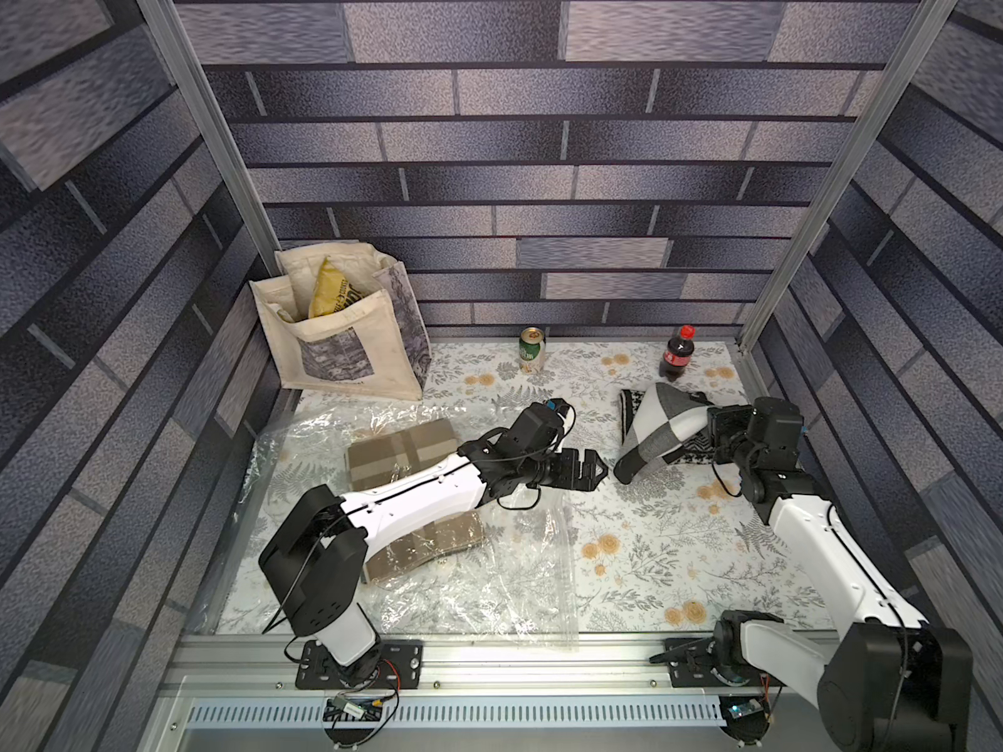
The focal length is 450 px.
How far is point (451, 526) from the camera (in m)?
0.861
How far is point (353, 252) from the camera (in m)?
1.060
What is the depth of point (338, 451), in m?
1.013
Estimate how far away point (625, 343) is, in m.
1.237
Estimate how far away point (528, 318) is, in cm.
123.1
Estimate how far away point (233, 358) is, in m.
0.924
